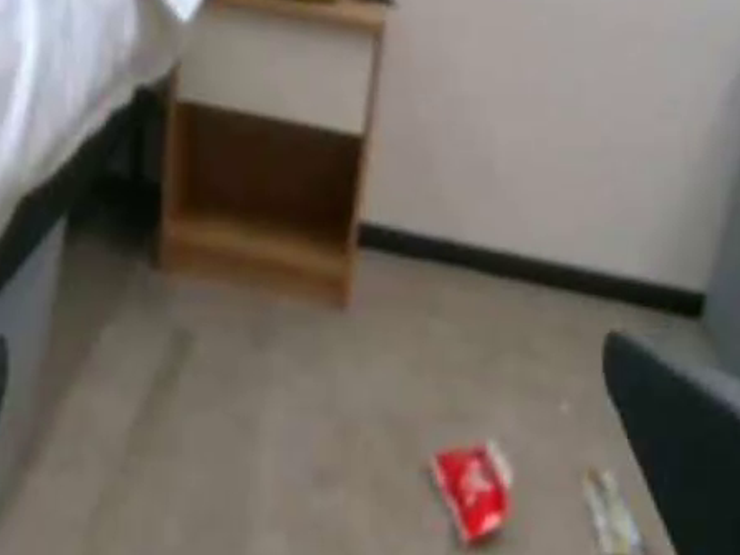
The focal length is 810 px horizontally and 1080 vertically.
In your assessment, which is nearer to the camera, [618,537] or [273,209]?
[618,537]

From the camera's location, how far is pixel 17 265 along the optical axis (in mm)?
1049

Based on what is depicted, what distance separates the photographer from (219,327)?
4.967 ft

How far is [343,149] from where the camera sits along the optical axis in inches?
73.29

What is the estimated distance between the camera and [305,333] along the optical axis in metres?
1.56

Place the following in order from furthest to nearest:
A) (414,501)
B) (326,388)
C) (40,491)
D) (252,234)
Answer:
(252,234)
(326,388)
(414,501)
(40,491)

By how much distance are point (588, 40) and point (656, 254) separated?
41.1 cm

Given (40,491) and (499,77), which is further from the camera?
(499,77)

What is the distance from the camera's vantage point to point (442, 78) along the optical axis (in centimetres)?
190.4

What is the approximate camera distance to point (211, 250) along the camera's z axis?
1.67 metres

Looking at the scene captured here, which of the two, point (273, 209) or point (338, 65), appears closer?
point (338, 65)

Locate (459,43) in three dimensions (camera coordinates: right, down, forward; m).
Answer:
(0.188, -0.383, 1.884)

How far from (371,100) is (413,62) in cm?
34.4

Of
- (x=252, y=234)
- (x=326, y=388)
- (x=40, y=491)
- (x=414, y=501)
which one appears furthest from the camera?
(x=252, y=234)

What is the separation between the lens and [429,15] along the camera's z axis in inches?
73.58

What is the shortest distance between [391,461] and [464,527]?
16.8 centimetres

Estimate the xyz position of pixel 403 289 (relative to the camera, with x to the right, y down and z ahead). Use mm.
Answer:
(67, 21, 1843)

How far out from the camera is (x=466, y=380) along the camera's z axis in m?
1.55

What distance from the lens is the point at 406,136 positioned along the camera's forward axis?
1.93 metres

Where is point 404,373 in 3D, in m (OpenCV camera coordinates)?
(0.059, 0.134, 1.523)

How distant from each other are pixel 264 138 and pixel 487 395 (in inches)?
27.31

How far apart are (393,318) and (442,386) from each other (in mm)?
228

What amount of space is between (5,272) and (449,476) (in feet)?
2.19
